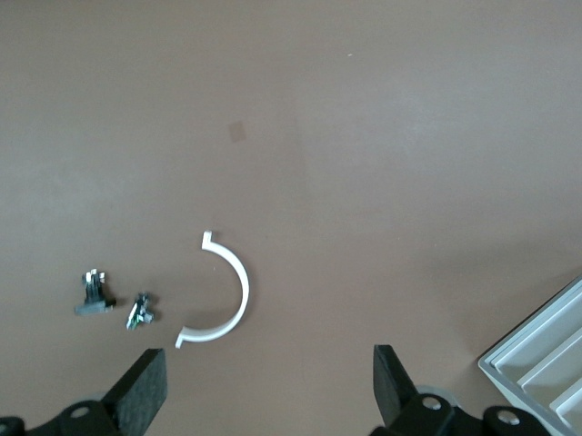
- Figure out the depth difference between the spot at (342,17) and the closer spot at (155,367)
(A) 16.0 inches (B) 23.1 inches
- A
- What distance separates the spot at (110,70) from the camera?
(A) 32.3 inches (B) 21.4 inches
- B
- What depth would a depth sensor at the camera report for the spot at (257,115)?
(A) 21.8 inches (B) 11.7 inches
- A
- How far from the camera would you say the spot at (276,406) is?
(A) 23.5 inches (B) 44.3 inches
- A
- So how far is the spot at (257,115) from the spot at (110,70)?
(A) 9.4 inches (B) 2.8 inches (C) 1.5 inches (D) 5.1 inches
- A
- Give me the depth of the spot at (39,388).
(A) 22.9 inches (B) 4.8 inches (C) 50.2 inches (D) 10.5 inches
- A
